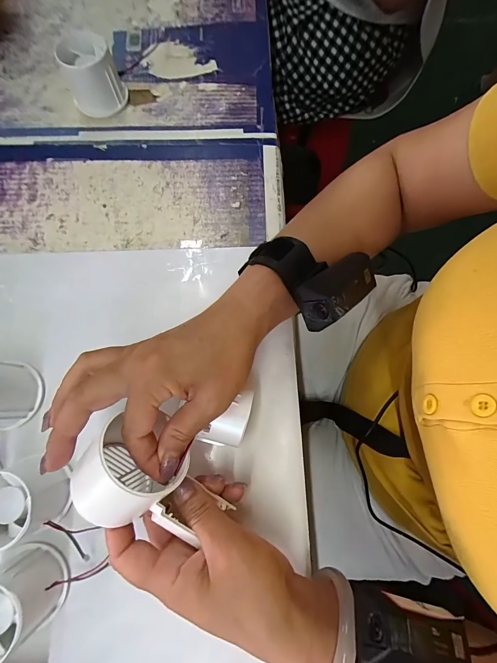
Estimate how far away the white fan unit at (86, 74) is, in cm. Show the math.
Edges: (71, 31), (110, 116)
Real size: about 9.9 cm
Apparent size = sqrt((110 - 71)^2 + (116 - 31)^2) = 94 px
Focal length: about 310 px
Depth = focal length * real size / apparent size = 310 * 9.9 / 94 = 32.6 cm
